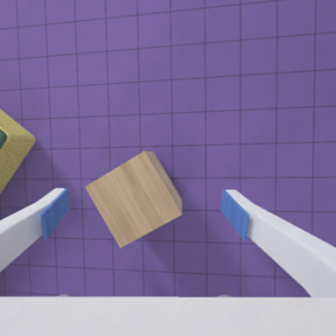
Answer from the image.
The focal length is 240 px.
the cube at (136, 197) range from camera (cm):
14.5
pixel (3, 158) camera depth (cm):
16.9
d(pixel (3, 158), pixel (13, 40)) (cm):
10.2
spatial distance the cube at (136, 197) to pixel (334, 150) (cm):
14.6
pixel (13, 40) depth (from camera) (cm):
18.9
